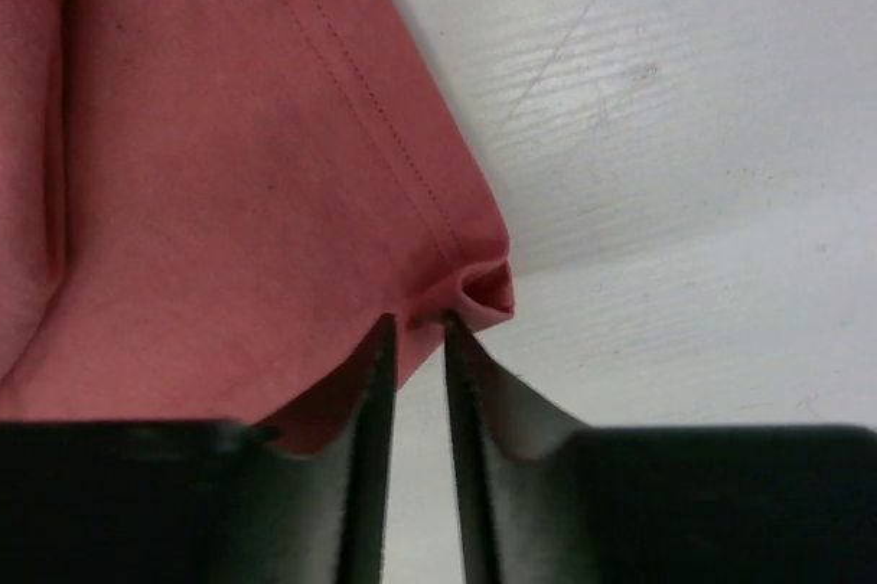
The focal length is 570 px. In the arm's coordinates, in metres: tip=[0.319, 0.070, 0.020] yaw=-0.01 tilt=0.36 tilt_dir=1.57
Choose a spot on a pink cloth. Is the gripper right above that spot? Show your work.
Pink cloth: at (215, 169)
Where the gripper would land: (422, 295)
Offset right in the picture ≈ -0.049 m
Offset up in the picture ≈ 0.039 m
Picture right, in the arm's axes = (cos(yaw), sin(yaw)) = (cos(-0.01), sin(-0.01)) = (1.000, -0.010)
Picture up, in the arm's axes = (-sin(yaw), cos(yaw)) = (0.010, 1.000)
Move = offset right × picture right + offset up × picture up = -0.049 × (1.000, -0.010) + 0.039 × (0.010, 1.000) = (-0.049, 0.039) m
Target = tip + move = (0.319, 0.070) + (-0.049, 0.039) = (0.270, 0.109) m
Length of the move = √((-0.049)² + 0.039²) = 0.063 m
Lined up (within 0.02 m)? 0.063 ≥ 0.02, so no
